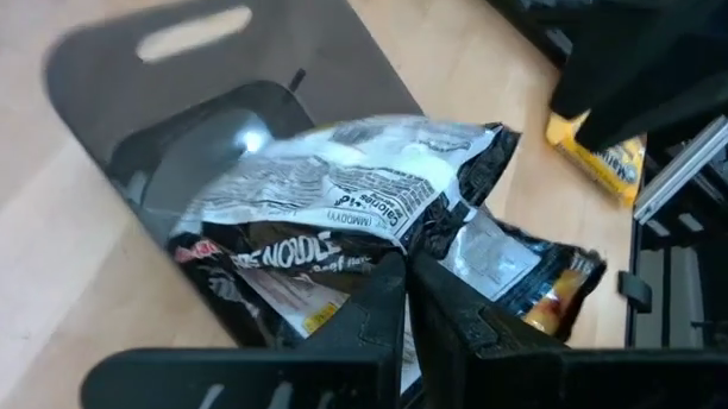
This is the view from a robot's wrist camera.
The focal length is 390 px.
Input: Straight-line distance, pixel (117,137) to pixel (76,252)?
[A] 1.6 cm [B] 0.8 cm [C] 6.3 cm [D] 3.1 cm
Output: [C] 6.3 cm
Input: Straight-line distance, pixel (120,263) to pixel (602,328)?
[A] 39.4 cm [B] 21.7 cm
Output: [A] 39.4 cm
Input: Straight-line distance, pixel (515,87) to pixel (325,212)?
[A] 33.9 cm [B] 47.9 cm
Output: [A] 33.9 cm
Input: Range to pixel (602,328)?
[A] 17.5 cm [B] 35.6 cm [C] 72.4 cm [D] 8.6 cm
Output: [B] 35.6 cm
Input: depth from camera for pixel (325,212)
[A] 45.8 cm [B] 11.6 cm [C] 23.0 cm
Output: [B] 11.6 cm
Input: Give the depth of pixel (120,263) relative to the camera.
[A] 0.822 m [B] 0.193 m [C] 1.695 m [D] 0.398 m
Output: [B] 0.193 m
